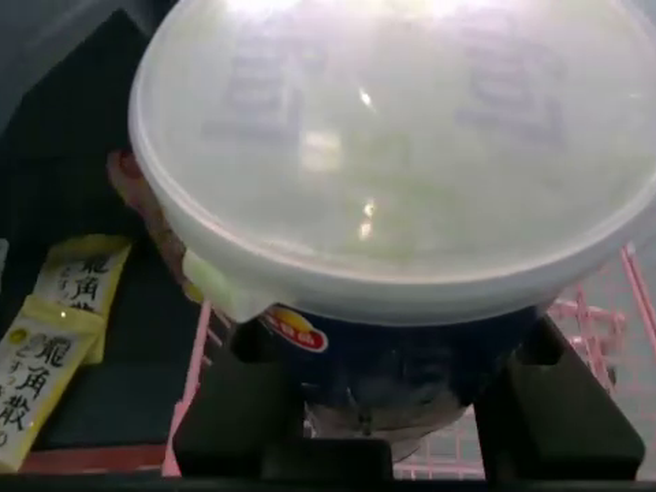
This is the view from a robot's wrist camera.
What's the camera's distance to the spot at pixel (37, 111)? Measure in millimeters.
about 488 mm
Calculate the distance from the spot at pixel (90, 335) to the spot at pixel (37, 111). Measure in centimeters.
about 27.3 cm
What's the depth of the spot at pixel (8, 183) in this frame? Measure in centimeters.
about 58.8 cm
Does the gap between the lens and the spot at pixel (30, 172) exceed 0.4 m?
yes
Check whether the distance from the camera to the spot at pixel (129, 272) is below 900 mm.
yes
